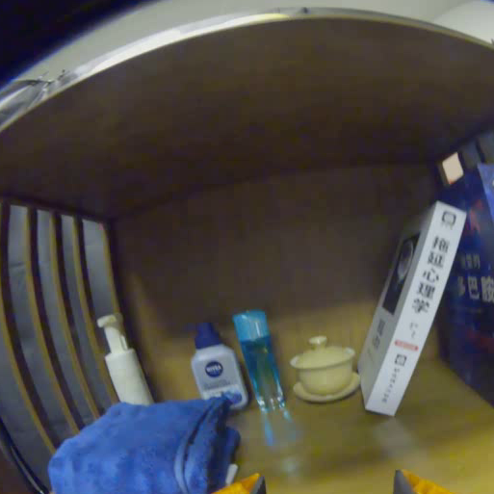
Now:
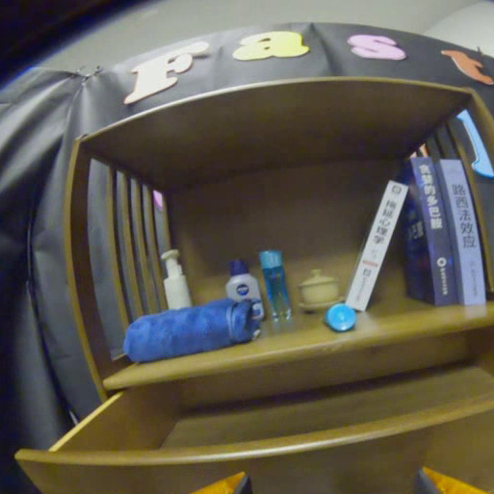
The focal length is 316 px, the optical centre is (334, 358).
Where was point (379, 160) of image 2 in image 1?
[405, 166]
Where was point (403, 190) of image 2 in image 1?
[460, 219]
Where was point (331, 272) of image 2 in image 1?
[340, 336]
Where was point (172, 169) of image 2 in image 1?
[107, 188]
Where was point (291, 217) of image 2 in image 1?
[281, 250]
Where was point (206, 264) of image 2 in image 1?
[166, 321]
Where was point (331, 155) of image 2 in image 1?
[338, 158]
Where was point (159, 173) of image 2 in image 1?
[95, 192]
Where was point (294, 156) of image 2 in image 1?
[283, 160]
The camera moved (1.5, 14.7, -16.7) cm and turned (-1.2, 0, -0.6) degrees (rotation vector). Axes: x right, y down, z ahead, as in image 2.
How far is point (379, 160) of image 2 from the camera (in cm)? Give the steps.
Same point in image 1: (405, 166)
Lens distortion: too large to triangulate
Estimated depth ≈ 56.4 cm
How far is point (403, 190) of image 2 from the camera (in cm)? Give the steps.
Same point in image 1: (460, 219)
Lens distortion: too large to triangulate
Estimated depth ≈ 43.0 cm
